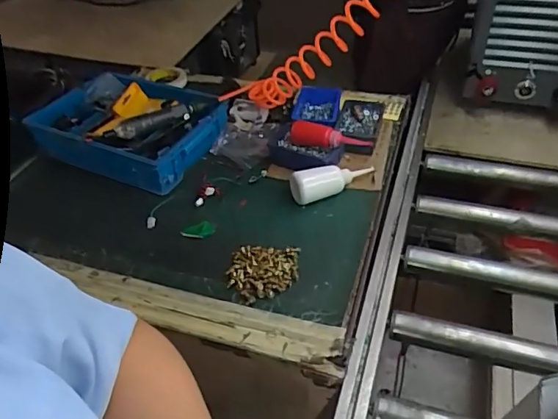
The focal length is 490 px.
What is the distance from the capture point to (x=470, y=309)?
1275 millimetres

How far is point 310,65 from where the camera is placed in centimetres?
107.5

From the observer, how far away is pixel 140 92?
1.175 meters

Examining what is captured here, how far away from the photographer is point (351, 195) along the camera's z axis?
38.02 inches

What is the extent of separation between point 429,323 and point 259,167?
18.74 inches

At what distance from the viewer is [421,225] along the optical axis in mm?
1311

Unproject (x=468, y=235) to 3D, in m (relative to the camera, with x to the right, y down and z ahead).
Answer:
(0.494, 0.068, 1.275)

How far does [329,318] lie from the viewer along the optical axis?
0.741m

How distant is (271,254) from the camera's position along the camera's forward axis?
83.1cm

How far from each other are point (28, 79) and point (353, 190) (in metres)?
0.955

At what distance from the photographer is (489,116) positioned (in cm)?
120.6

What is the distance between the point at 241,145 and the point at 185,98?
18.3 centimetres

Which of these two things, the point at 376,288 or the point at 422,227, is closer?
the point at 376,288

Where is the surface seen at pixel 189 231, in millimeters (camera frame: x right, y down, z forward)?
(-166, 42, 908)

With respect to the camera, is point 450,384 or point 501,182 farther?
point 450,384

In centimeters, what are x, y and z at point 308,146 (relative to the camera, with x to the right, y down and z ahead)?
(6.1, -13.3, 103.0)

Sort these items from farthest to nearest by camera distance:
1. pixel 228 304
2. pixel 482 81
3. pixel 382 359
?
pixel 382 359, pixel 482 81, pixel 228 304

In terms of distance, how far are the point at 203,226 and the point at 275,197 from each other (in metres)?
0.165

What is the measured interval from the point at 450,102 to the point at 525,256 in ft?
1.356

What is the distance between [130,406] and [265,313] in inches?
17.76

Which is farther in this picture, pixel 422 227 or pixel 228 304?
pixel 422 227

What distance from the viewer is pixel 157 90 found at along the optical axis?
1197mm

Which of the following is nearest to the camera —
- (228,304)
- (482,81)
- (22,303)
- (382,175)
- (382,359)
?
(22,303)
